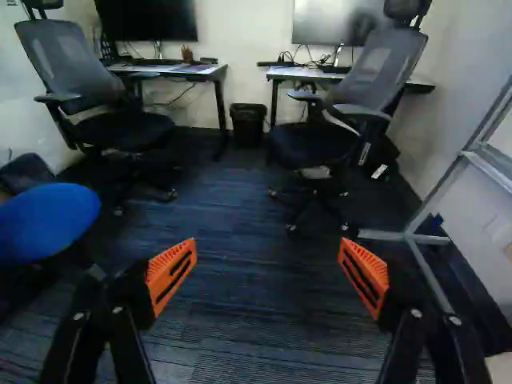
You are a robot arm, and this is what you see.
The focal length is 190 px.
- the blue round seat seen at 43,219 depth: 55.0 centimetres
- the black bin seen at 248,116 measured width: 31.9 centimetres
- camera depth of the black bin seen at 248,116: 192.0 centimetres
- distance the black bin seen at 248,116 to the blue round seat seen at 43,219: 171.0 centimetres
